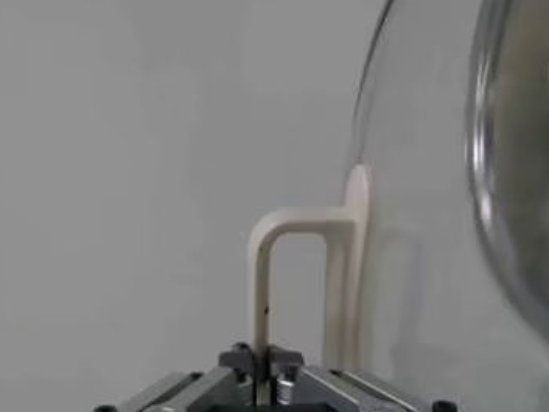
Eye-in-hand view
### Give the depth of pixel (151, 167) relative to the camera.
55 centimetres

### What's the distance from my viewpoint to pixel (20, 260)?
56 centimetres

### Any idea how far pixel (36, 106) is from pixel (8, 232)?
14 centimetres

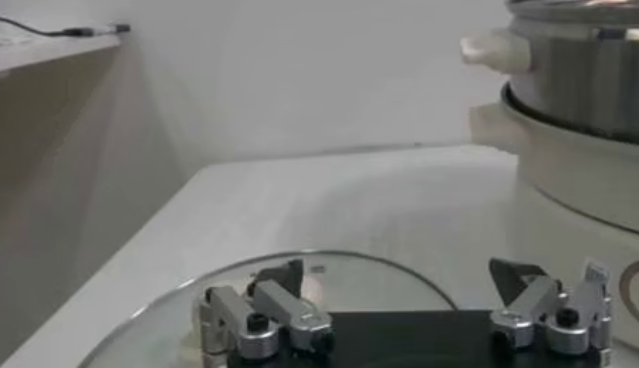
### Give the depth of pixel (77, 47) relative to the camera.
65 centimetres

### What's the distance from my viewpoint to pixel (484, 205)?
52 centimetres

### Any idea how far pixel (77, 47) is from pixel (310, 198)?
37 centimetres

